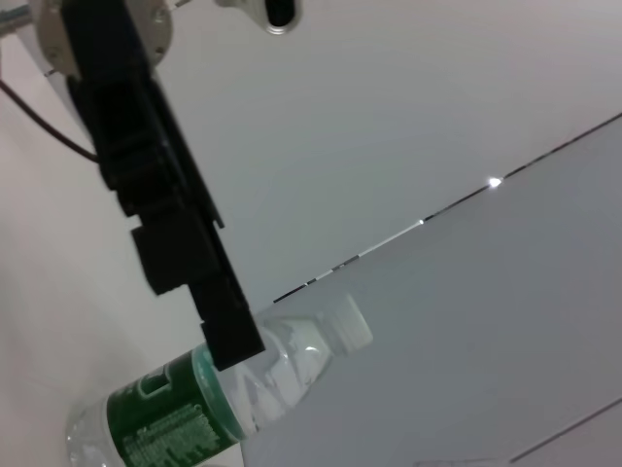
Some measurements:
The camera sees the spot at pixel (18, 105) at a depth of 51 cm.
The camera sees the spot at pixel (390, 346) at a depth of 67 cm.
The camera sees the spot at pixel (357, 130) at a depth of 77 cm.
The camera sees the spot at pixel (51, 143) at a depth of 56 cm.
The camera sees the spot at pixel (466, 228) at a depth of 78 cm.
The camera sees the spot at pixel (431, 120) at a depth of 78 cm.
